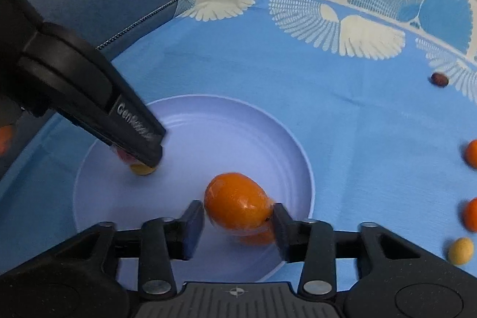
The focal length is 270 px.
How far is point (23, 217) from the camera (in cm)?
19.2
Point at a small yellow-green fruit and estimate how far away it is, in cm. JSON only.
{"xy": [460, 254], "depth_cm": 16.6}
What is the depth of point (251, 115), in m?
0.265
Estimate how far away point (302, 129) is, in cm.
28.5
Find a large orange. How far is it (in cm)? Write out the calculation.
Position in the image: (235, 203)
Edges: (227, 229), (248, 177)
Apparent span = sqrt((248 - 227)^2 + (229 - 177)^2) = 56 px
Real span: about 2.8 cm
Depth = focal length * real span / apparent span = 270 * 2.8 / 56 = 13.5 cm
